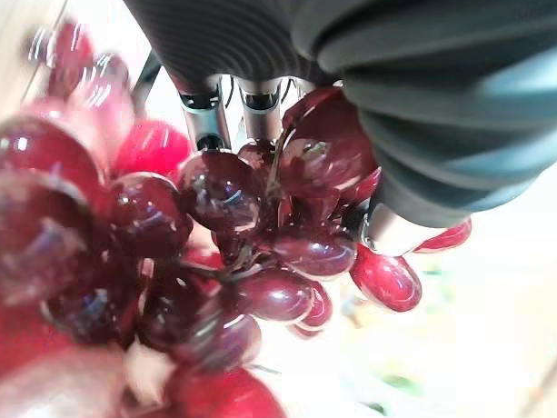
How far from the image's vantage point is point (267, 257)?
9.7cm

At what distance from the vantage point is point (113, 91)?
18.6 centimetres

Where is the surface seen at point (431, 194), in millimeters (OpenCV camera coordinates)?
(32, -3, 60)

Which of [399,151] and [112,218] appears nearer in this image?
[399,151]

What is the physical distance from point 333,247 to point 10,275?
0.08 metres

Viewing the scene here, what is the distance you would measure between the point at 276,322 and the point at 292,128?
64mm

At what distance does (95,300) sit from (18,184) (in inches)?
1.35

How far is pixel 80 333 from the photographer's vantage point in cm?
7.5

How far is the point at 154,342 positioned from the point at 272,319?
0.123ft

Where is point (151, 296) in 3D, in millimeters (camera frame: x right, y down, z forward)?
(-39, 27, 87)

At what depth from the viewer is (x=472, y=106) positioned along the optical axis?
42 mm

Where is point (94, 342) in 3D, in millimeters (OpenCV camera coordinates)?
(-50, 37, 77)

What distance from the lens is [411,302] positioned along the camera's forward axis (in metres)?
0.11

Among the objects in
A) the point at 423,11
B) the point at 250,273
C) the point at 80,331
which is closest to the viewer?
the point at 423,11

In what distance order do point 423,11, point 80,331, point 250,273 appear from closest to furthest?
1. point 423,11
2. point 80,331
3. point 250,273

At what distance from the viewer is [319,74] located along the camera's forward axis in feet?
0.24

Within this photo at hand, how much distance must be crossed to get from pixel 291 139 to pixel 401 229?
1.55 inches

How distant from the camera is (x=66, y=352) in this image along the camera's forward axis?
72 mm

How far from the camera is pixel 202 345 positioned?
8.6 centimetres

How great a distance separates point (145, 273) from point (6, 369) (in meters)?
0.04

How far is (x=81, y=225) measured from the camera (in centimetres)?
7.5

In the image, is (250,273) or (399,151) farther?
(250,273)

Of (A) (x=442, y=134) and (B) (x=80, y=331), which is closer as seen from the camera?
(A) (x=442, y=134)
